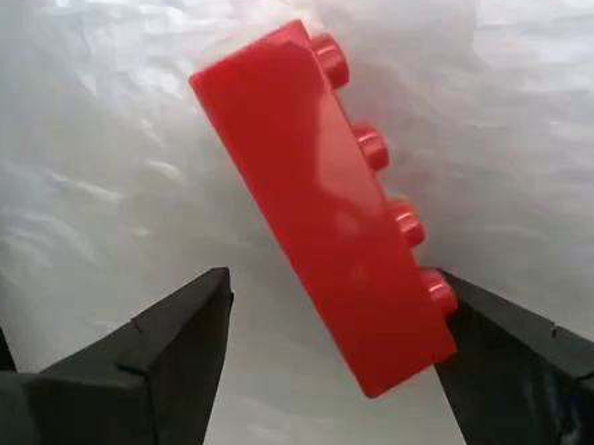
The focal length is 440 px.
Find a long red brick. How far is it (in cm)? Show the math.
Pixel: (324, 194)
Opposite edges: (252, 44), (430, 366)
Span in the image = sqrt((430 - 252)**2 + (366 - 44)**2) = 368 px
Real span ~ 6.8 cm
Distance = focal length * real span / span in the image = 440 * 6.8 / 368 = 8.1 cm
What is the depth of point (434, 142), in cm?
9.8
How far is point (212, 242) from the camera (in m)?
0.12
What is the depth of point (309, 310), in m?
0.12
